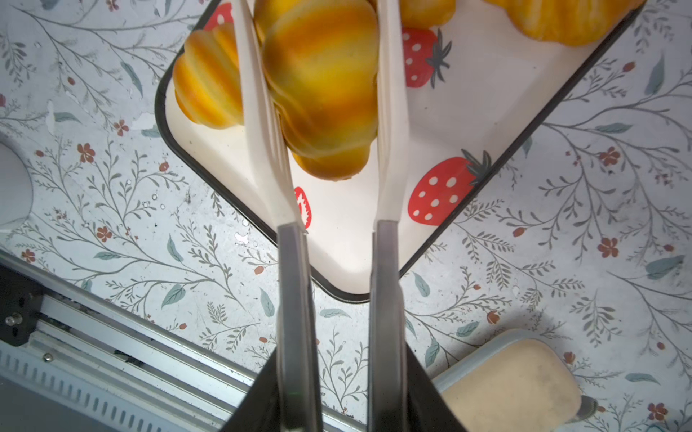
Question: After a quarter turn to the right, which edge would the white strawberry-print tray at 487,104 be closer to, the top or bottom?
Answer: Bottom.

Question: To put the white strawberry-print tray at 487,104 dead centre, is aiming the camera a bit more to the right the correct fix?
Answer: Yes.

